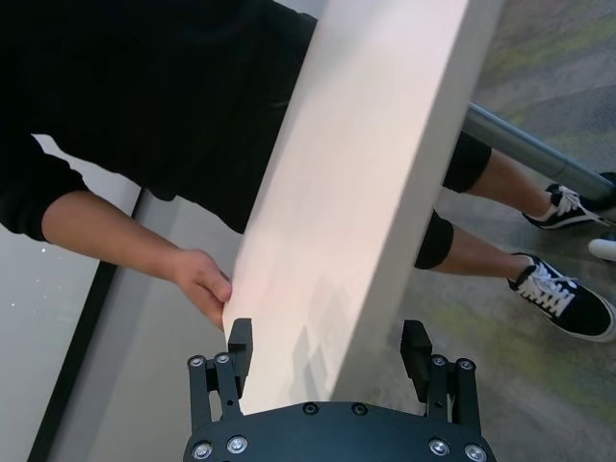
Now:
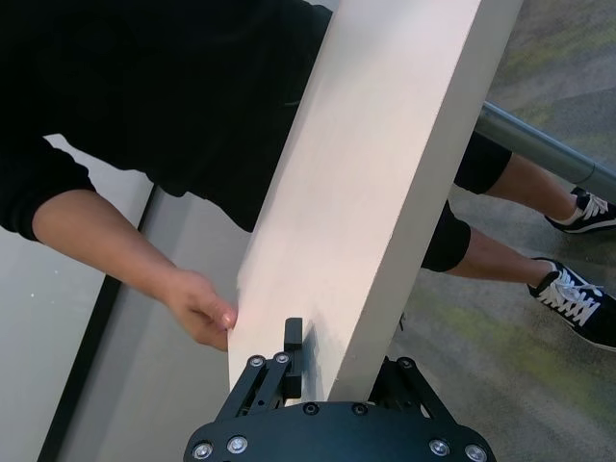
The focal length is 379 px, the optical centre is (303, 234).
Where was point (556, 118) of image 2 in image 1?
[531, 120]
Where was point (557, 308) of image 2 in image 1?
[535, 300]
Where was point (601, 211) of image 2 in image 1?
[573, 207]
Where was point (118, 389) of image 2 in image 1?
[107, 395]
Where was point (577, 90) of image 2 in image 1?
[549, 94]
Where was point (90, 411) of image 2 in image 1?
[78, 418]
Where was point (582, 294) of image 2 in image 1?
[558, 285]
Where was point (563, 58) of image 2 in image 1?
[536, 63]
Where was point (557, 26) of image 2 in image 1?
[529, 33]
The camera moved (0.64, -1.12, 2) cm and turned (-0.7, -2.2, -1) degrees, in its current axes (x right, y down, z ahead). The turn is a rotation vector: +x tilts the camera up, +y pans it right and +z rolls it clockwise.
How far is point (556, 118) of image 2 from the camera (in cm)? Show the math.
Same point in image 1: (531, 120)
Lens distortion: small
With the camera's turn undone = (531, 120) rotated by (0.7, 2.2, 1) degrees = (554, 116)
Parallax in x = 554 - 556 = -2 px, too small to triangulate
Depth by eye: about 109.0 cm
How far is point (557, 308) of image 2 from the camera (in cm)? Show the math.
Same point in image 1: (535, 300)
Lens distortion: small
With the camera's turn undone = (535, 300) rotated by (0.7, 2.2, 1) degrees = (554, 301)
Parallax in y = 301 - 308 = -7 px, too small to triangulate
Depth by eye: about 80.8 cm
